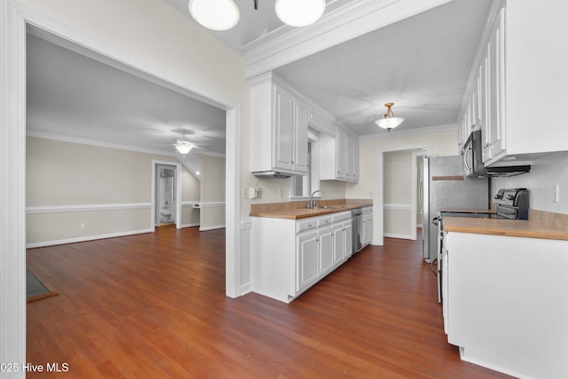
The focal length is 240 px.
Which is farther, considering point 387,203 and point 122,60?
point 387,203

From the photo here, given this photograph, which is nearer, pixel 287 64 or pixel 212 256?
pixel 287 64

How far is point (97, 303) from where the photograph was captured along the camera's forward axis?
2.53m

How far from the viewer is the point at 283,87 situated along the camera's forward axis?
2.99 m

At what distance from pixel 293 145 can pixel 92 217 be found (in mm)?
5656

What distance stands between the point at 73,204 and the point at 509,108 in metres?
7.55

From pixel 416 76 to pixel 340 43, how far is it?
4.20 feet

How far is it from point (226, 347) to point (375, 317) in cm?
136

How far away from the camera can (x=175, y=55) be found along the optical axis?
6.87ft

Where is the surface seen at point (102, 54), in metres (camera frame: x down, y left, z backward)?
(-0.92, 1.23, -1.61)

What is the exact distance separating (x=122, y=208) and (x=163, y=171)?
135 inches

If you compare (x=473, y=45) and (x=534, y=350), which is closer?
(x=534, y=350)

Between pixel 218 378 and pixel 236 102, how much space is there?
2476 millimetres

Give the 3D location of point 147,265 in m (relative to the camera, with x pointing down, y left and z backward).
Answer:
(1.21, 2.18, -3.82)

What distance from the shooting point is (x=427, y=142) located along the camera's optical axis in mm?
5058

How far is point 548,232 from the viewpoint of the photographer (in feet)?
4.77

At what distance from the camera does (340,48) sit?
2.31 m

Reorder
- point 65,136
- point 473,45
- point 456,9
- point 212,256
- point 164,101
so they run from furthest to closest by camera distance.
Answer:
1. point 65,136
2. point 212,256
3. point 164,101
4. point 473,45
5. point 456,9

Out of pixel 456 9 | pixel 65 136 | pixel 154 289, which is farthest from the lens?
pixel 65 136

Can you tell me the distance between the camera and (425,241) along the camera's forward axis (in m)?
4.06

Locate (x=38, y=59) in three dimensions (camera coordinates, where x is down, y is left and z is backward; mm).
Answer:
(-1323, 2507, -2409)

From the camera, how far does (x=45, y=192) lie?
5157mm

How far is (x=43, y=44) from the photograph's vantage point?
7.04ft
